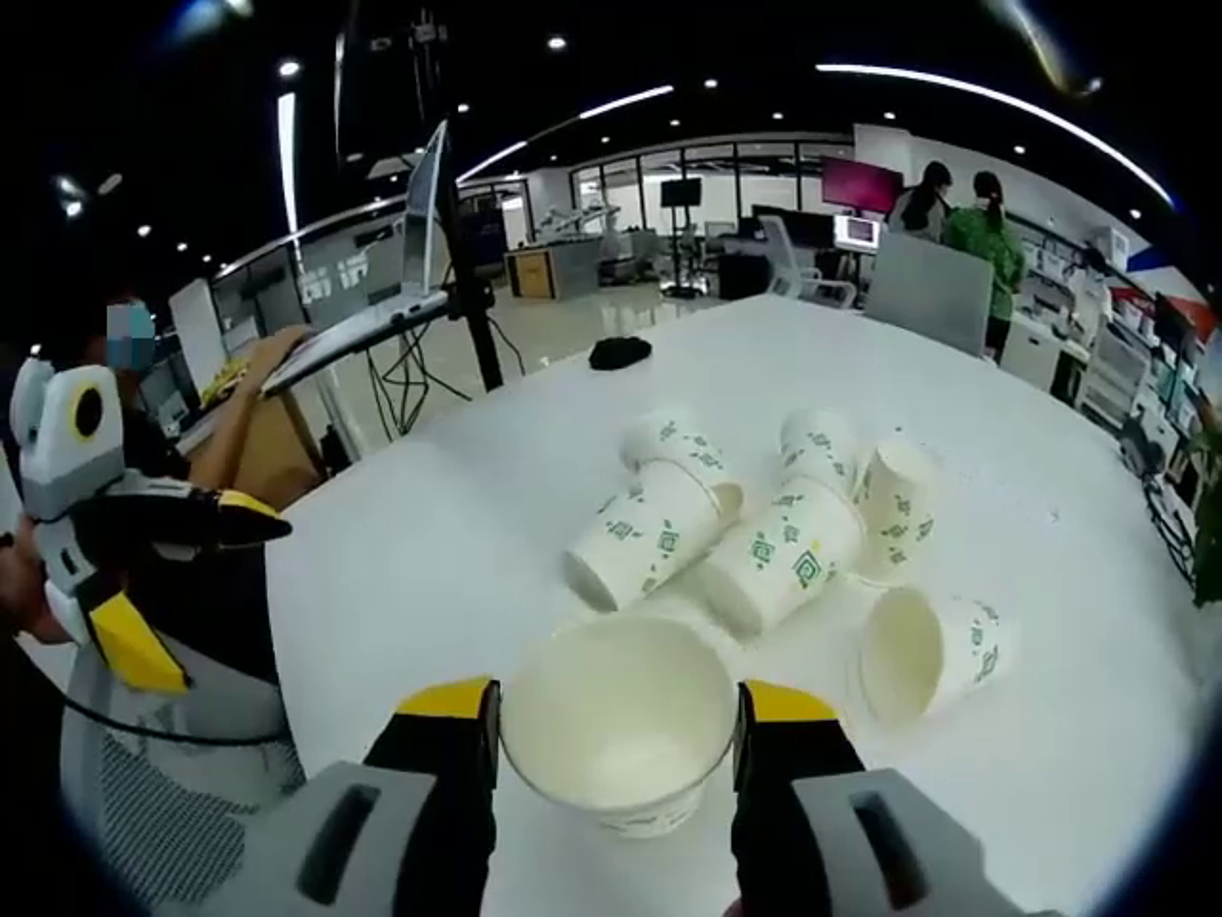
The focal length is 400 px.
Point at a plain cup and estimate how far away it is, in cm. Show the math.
Pixel: (655, 526)
Endpoints: (605, 504), (672, 571)
Size in the image = sqrt((672 - 605)^2 + (571 - 504)^2) = 95 px
Actual size: about 5.6 cm
Distance from the camera = focal length * actual size / size in the image = 400 * 5.6 / 95 = 23.6 cm
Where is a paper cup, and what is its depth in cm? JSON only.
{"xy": [621, 707], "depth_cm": 9.3}
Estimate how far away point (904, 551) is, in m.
0.213
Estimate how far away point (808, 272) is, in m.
1.644
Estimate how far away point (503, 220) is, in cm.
509.0
